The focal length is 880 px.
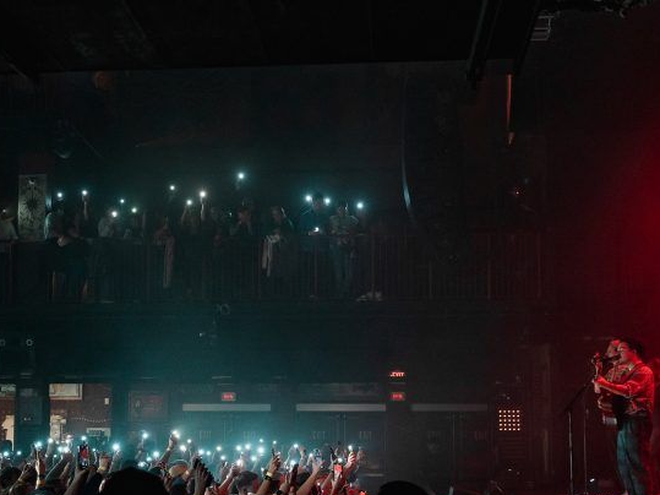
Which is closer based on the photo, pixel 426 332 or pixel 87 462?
pixel 87 462

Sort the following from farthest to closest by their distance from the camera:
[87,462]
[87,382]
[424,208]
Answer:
[87,382]
[424,208]
[87,462]

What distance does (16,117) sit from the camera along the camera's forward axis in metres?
18.7

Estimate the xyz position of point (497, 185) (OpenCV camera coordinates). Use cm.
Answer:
(350, -129, 1936)

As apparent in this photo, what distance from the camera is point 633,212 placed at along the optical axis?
18.8m

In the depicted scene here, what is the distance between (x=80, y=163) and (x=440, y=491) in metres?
11.1

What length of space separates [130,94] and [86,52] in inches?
693

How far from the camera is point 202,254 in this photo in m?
18.2

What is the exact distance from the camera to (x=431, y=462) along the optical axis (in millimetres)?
18790

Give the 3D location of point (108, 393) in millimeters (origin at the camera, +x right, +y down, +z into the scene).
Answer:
(-5538, 3654, 21409)

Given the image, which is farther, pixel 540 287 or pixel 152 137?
pixel 152 137

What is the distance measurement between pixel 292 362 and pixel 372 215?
12.7 feet

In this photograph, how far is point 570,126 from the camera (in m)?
19.3

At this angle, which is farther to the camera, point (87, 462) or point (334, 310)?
point (334, 310)

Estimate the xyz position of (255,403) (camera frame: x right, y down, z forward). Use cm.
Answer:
(-169, 352, 1966)

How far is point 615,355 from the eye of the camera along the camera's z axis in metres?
11.9

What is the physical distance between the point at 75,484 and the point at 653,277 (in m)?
15.1

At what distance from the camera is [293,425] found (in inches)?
765

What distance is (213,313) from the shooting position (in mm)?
18227

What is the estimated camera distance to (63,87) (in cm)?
1911

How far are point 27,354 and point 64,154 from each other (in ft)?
14.9

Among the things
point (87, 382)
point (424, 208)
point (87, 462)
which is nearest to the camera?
point (87, 462)

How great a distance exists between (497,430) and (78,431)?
10015 mm
